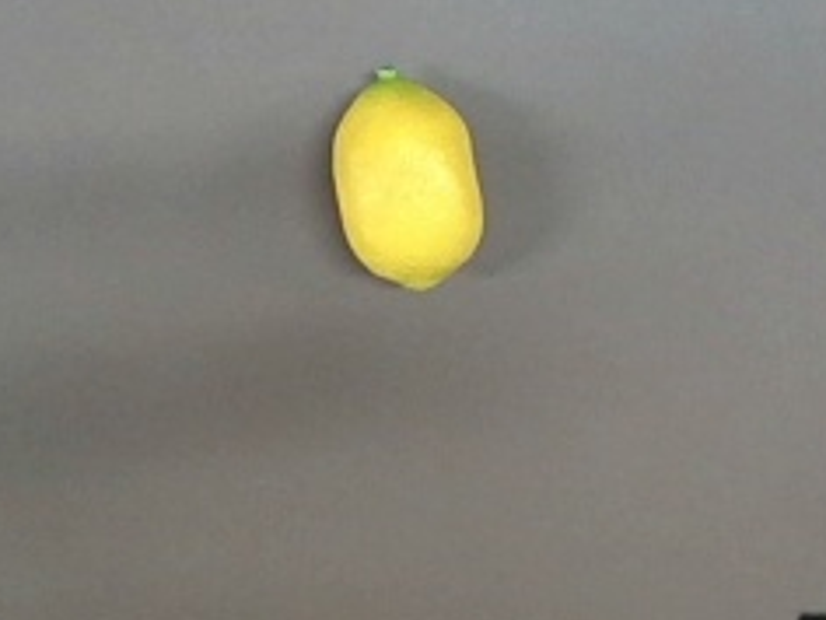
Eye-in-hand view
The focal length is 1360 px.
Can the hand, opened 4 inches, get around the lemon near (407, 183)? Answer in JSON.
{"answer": true}
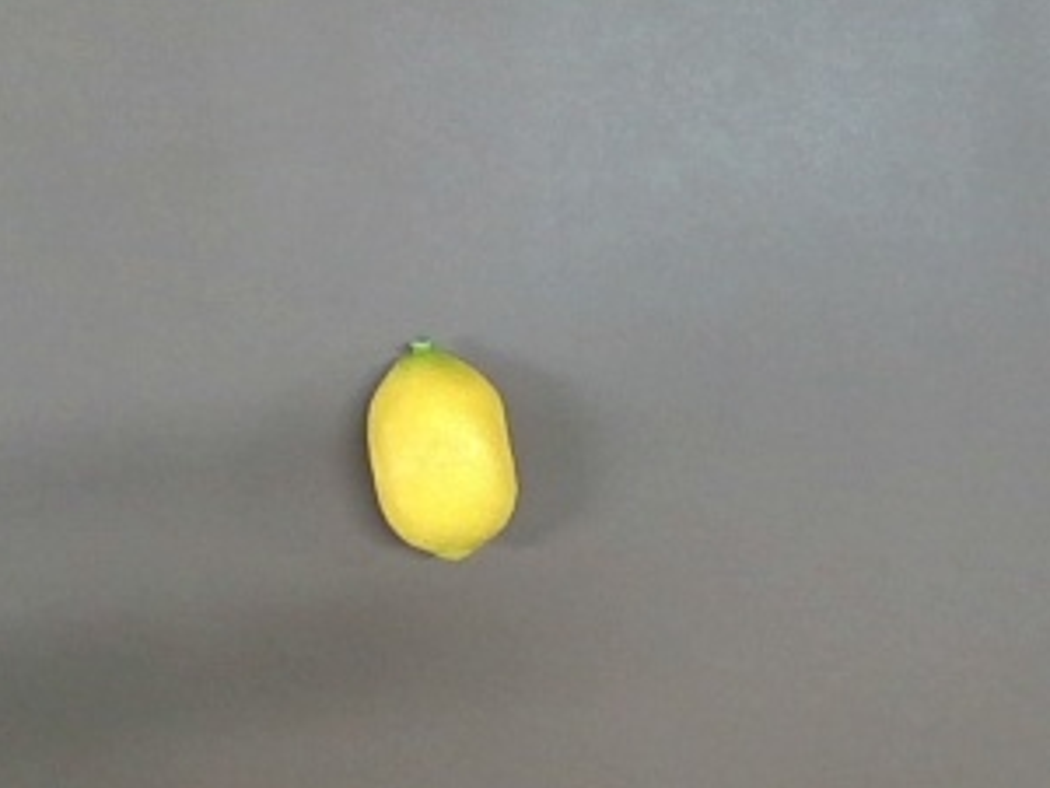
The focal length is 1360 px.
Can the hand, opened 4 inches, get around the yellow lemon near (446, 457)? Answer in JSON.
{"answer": true}
